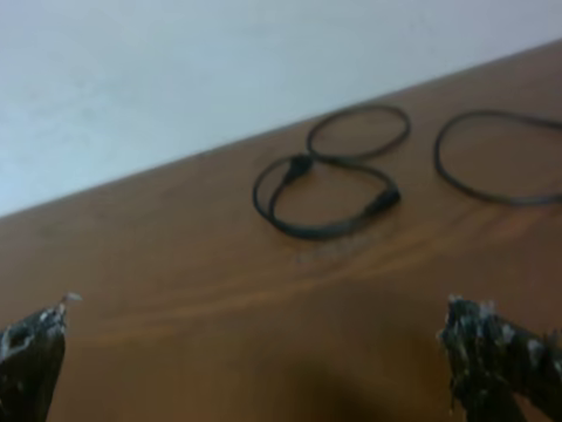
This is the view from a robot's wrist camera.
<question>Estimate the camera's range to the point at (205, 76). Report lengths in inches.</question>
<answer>21.6 inches</answer>
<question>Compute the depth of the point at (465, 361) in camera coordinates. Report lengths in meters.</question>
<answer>0.092 meters</answer>
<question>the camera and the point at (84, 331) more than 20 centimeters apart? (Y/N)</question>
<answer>Y</answer>
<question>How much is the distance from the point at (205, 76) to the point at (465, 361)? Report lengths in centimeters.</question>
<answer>53.5 centimeters</answer>
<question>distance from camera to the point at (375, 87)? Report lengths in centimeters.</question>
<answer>59.8 centimeters</answer>
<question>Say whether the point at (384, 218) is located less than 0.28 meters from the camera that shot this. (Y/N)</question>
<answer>N</answer>
